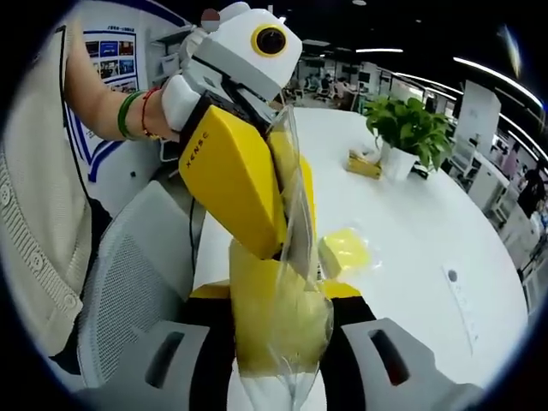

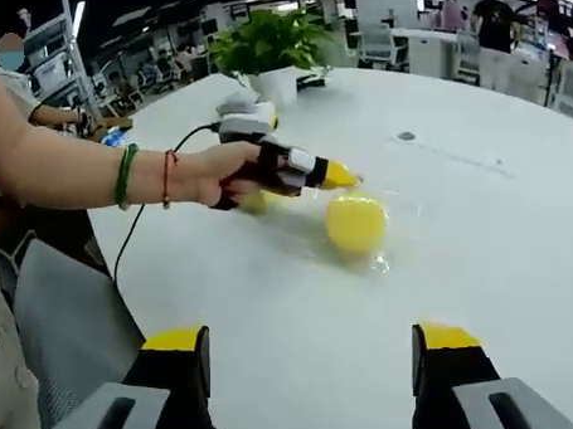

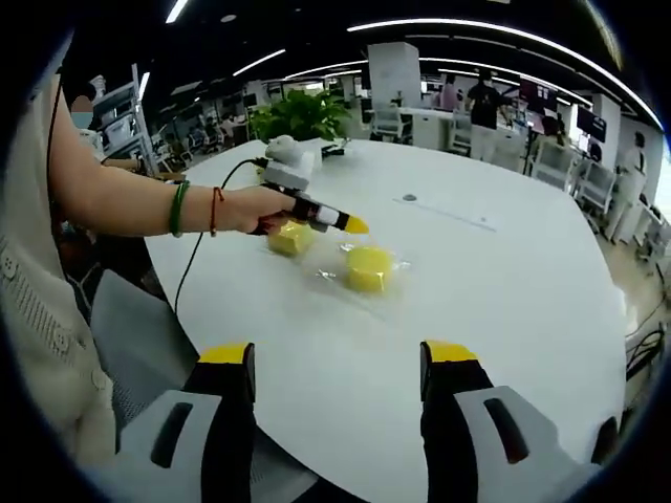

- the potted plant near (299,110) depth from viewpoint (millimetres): 655
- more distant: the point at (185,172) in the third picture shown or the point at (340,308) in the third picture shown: point at (185,172) in the third picture shown
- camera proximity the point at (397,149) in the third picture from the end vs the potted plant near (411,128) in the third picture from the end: potted plant near (411,128) in the third picture from the end
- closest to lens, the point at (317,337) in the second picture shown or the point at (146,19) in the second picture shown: point at (317,337) in the second picture shown
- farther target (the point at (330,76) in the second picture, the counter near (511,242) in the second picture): point at (330,76) in the second picture
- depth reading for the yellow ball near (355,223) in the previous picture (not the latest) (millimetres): 306
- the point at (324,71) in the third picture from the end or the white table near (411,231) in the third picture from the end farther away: point at (324,71) in the third picture from the end
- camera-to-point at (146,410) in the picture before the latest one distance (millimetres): 50
